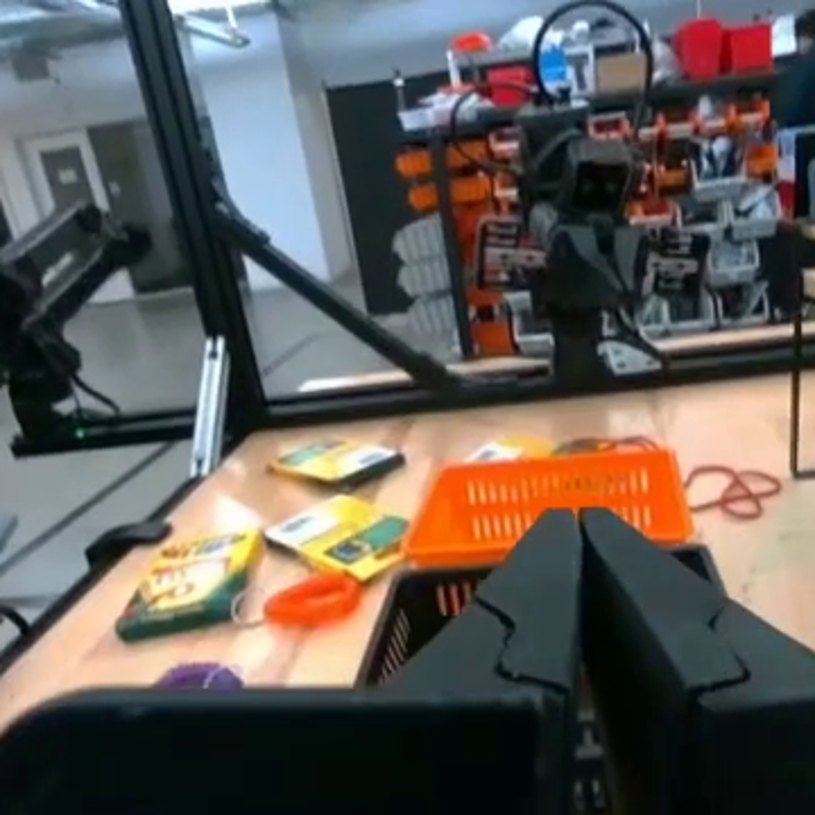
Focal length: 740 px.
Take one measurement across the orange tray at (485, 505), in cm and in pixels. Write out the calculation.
True span ≈ 15.5 cm
Edge pixels: (417, 519), (685, 496)
Span in pixels = √((685 − 417)² + (519 − 496)²) = 269 px
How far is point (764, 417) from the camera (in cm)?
65.0
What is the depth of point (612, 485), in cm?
46.4
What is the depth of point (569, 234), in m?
0.540
